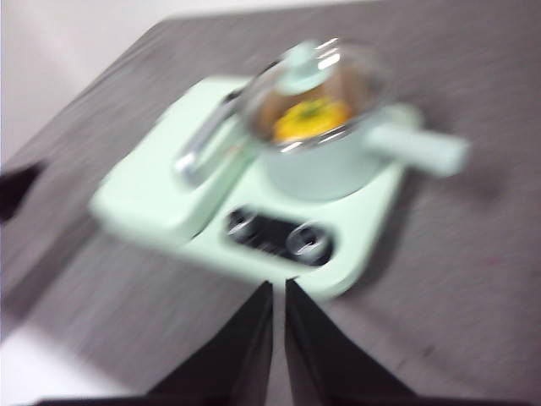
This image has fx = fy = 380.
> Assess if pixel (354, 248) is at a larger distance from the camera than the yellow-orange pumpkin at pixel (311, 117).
no
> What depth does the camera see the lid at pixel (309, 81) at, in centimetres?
37.5cm
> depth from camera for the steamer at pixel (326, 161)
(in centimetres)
36.6cm
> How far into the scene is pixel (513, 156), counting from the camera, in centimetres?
44.3cm
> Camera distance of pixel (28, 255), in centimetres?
59.3cm
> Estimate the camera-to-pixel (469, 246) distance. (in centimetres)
39.2cm
